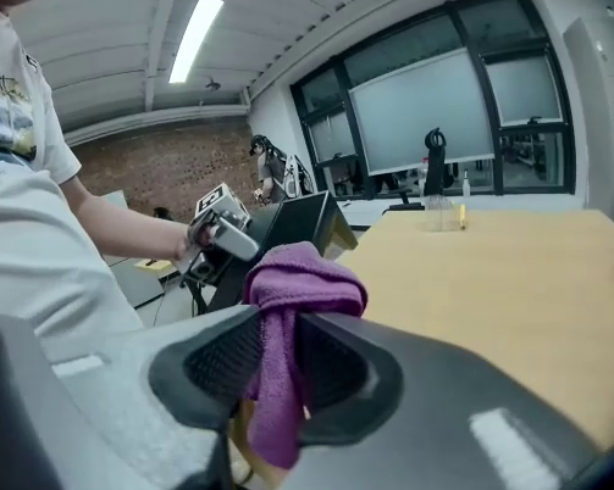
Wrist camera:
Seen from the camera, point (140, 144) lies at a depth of 1.78 m.
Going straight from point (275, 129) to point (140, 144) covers 2.12 m.
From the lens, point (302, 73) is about 2.05 m away.
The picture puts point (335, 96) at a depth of 2.17 m.
